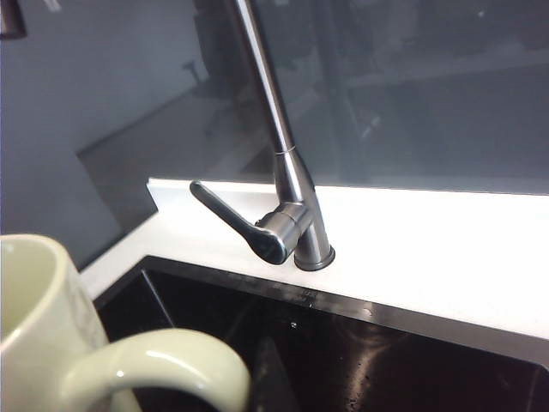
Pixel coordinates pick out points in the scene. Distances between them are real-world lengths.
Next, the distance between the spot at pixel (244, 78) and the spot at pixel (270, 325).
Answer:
about 28 cm
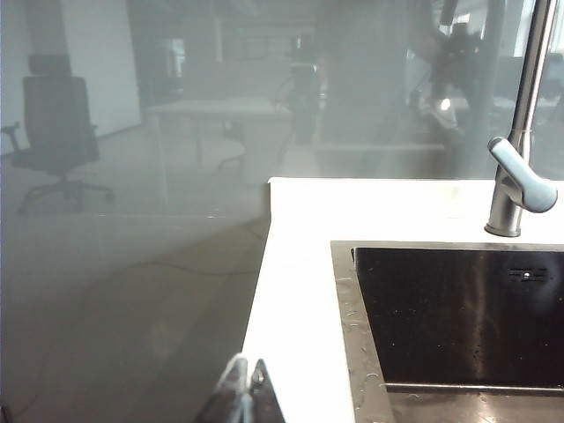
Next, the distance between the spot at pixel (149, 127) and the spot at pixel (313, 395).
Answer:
about 49 cm
